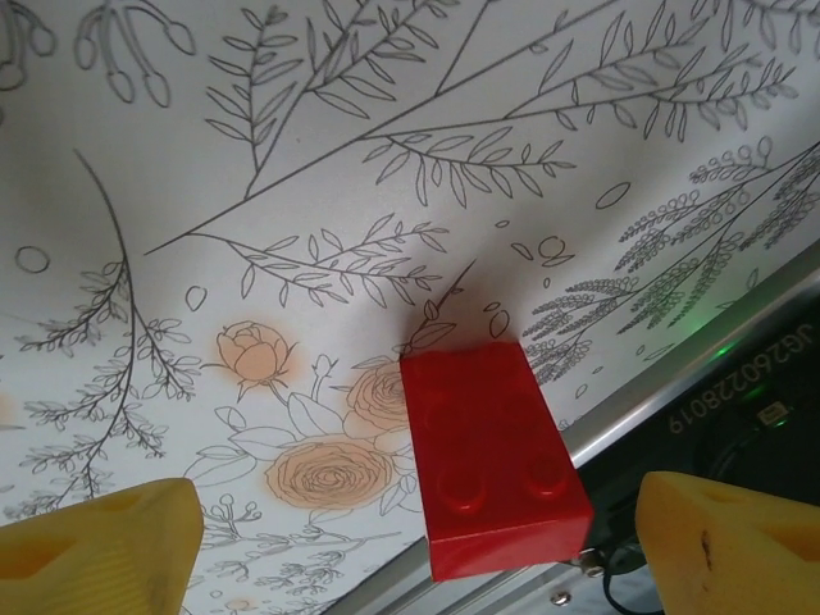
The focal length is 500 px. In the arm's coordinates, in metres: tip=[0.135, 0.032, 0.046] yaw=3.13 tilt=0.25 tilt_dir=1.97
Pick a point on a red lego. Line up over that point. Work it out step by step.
Red lego: at (493, 463)
Where the gripper would land: (417, 479)
Error right in the picture ~ 0.016 m
Error up in the picture ~ -0.002 m
Picture right, in the arm's axes = (cos(yaw), sin(yaw)) = (cos(3.13), sin(3.13)) = (-1.000, 0.012)
Picture up, in the arm's axes = (-sin(yaw), cos(yaw)) = (-0.012, -1.000)
Move = error right * picture right + error up * picture up = 0.016 * (-1.000, 0.012) + (-0.002) * (-0.012, -1.000) = (-0.016, 0.002) m
New position = tip + move = (0.135, 0.032) + (-0.016, 0.002) = (0.119, 0.034) m
Length of the move = sqrt((-0.016)**2 + 0.002**2) = 0.016 m
Lined up to begin with (within 0.02 m)? 0.016 < 0.02, so yes
